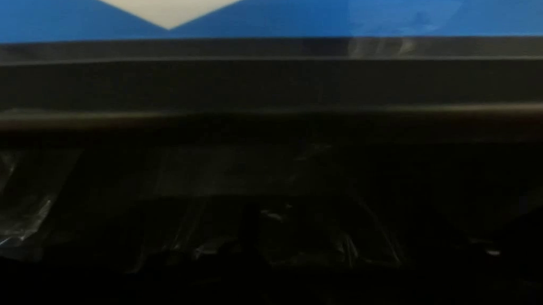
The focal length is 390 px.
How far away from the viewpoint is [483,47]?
0.365ft

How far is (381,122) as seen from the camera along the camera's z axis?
109 mm

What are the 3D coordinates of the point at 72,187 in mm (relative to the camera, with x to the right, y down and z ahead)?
(-167, 30, 322)

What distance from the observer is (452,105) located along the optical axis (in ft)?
0.346

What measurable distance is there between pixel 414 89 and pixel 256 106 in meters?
0.043

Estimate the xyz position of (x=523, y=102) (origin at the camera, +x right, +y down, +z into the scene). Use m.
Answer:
(0.067, -0.013, 0.105)

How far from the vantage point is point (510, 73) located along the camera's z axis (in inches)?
4.25

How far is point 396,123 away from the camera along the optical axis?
4.31 inches

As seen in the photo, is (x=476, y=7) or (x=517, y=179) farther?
(x=517, y=179)

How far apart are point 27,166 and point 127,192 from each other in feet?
0.518

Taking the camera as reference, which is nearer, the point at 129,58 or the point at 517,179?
the point at 129,58

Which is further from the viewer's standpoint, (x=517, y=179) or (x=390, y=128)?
(x=517, y=179)

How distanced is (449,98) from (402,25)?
26mm

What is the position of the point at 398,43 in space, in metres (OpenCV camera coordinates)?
(0.036, -0.031, 0.112)

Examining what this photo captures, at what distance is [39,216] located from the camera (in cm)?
29.0

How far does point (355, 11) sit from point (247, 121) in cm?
4.6

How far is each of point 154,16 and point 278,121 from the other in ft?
0.160

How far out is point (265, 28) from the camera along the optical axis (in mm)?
114

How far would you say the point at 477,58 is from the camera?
0.110m

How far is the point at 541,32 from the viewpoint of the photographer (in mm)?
113

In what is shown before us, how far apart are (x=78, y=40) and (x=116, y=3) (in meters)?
0.016
